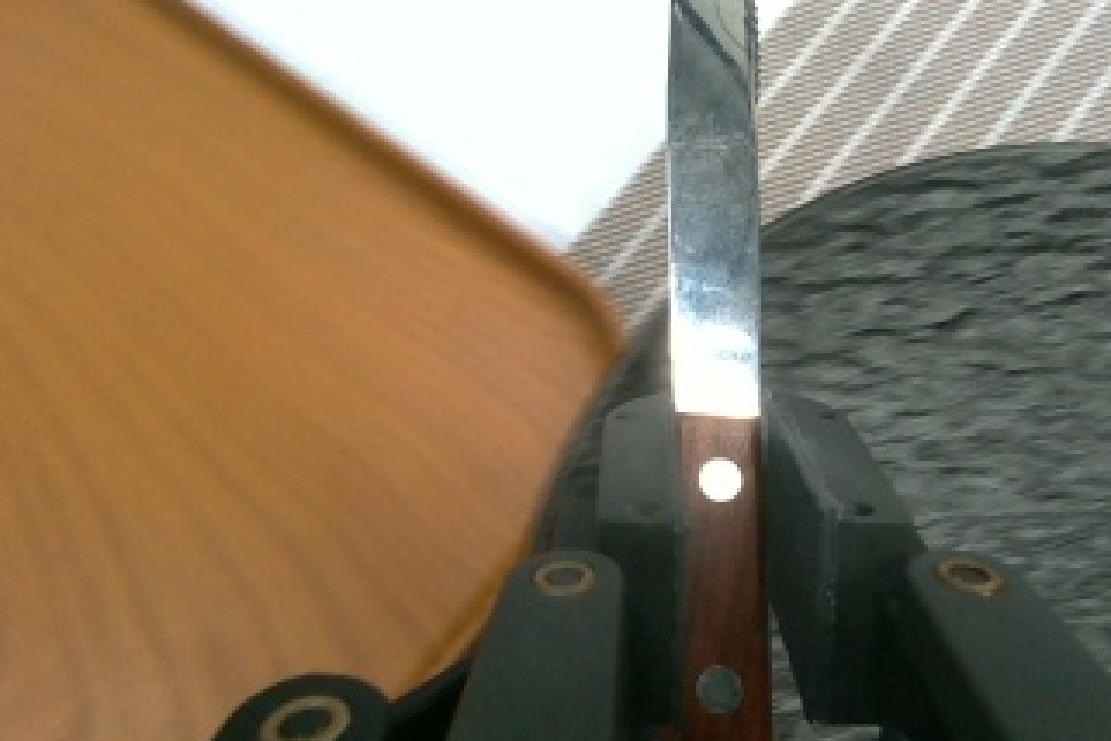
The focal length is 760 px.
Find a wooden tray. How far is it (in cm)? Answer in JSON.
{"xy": [178, 431], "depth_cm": 17.3}
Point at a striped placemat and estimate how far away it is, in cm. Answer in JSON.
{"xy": [988, 67], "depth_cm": 18.6}
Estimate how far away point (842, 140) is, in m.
0.18
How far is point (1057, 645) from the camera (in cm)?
6.0
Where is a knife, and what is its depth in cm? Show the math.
Pixel: (714, 261)
Edge pixels: (676, 413), (759, 413)
Span in the image = 759 - 676 = 83 px
Actual span ≈ 1.0 cm
Distance = focal length * actual span / span in the image = 760 * 1.0 / 83 = 9.2 cm
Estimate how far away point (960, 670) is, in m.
0.06
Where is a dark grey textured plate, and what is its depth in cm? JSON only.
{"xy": [1091, 347], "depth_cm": 14.7}
